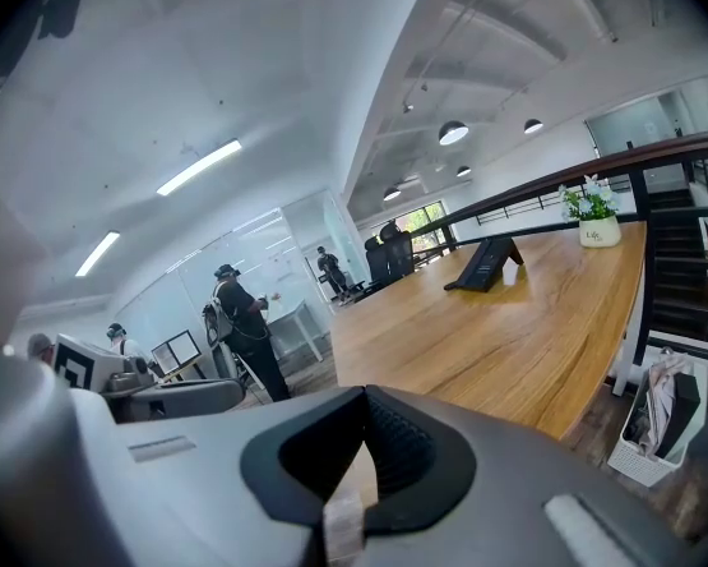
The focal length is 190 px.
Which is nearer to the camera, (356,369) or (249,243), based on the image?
(356,369)

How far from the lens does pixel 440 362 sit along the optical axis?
32.1cm

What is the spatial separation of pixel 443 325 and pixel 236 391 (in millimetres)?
435

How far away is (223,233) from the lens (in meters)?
3.11

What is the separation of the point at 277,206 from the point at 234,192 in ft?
2.68

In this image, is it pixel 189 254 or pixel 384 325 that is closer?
pixel 384 325

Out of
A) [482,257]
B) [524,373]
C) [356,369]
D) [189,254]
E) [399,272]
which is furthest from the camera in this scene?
[189,254]

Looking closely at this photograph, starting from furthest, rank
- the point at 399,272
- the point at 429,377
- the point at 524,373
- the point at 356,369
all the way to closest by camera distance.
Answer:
1. the point at 399,272
2. the point at 356,369
3. the point at 429,377
4. the point at 524,373

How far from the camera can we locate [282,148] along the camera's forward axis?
9.040 feet

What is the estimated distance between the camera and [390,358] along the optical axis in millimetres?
418

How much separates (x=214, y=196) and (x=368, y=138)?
8.965 feet

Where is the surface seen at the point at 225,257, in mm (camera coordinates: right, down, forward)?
(-2353, -496, 3180)

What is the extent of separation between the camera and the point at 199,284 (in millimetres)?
3048

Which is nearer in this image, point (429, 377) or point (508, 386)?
point (508, 386)

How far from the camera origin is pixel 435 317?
492 millimetres

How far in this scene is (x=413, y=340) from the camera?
1.445 ft

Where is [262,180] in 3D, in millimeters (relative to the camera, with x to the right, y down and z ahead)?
(-1615, -1804, 3024)

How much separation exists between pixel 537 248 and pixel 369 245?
2.29m

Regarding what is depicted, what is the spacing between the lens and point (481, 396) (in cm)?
20.8

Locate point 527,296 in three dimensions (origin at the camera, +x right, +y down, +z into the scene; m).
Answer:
(0.392, 0.026, 0.341)

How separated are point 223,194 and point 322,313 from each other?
2.75 metres

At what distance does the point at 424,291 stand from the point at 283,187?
3.39 m

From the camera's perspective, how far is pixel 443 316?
0.48 metres
